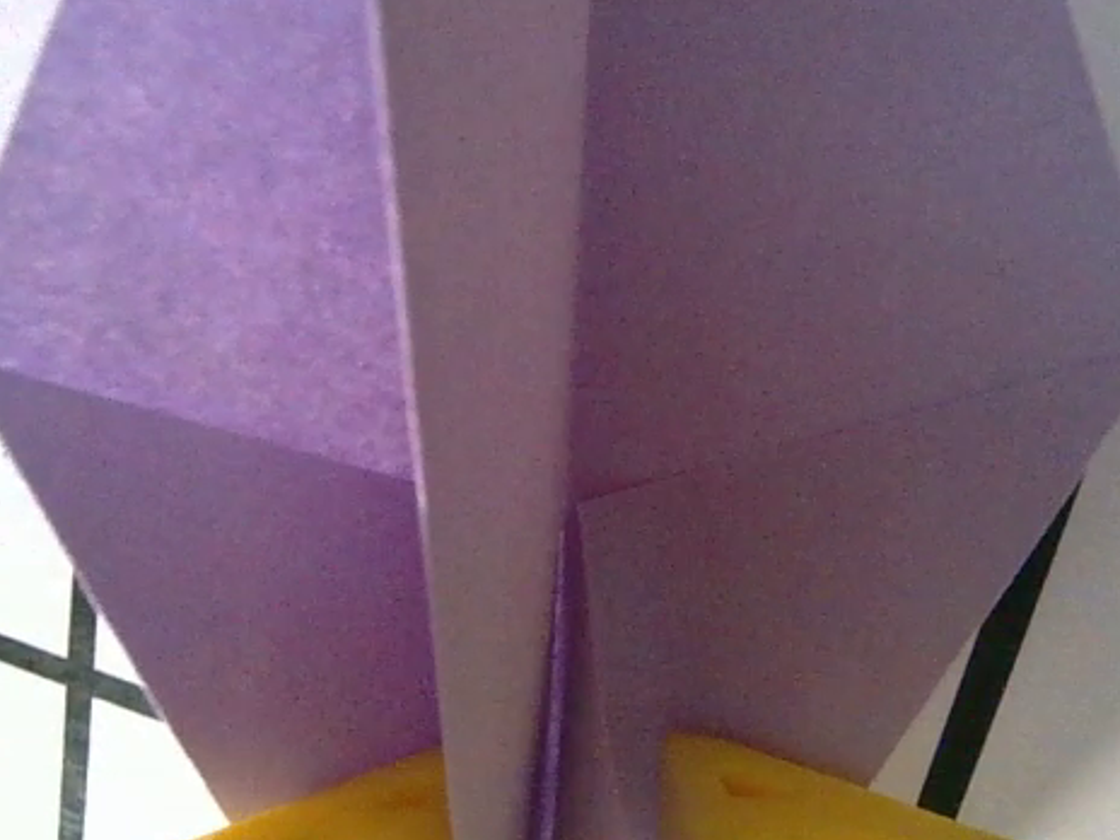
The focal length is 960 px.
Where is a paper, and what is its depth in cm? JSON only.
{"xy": [317, 302], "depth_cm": 5.7}
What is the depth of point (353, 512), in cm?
6.1
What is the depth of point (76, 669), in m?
0.120
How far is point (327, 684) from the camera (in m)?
0.070
